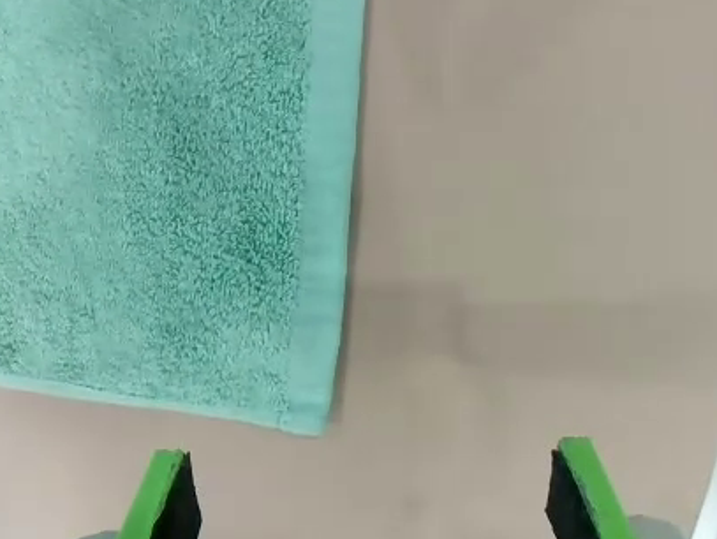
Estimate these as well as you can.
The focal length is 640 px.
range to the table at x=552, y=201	210 mm
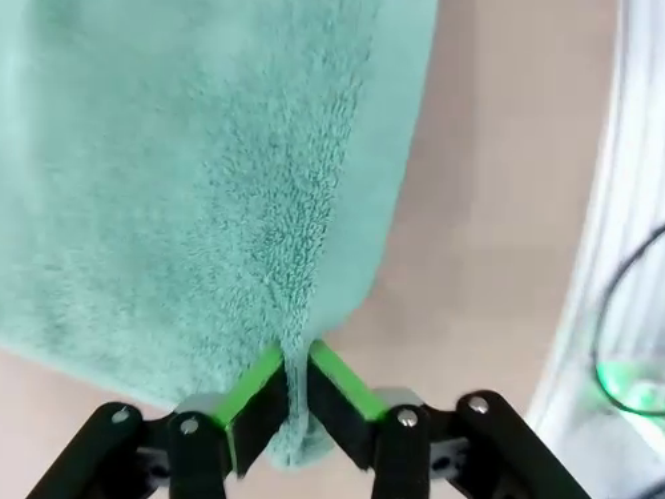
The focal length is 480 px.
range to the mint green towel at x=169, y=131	173 mm
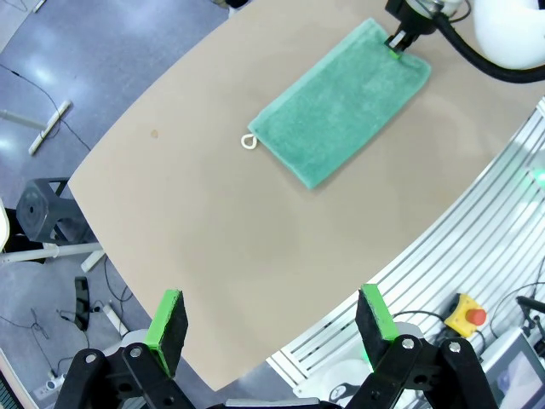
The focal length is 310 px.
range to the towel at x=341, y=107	549 mm
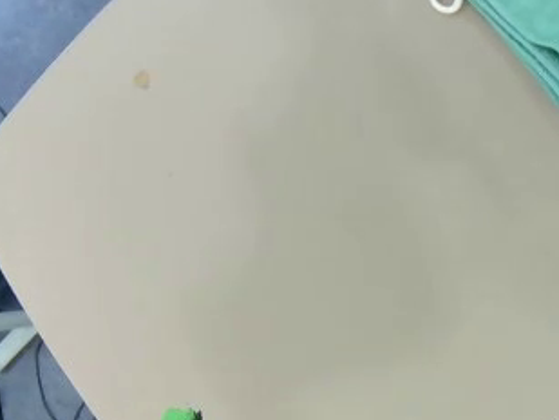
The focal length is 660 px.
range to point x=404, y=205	555 mm
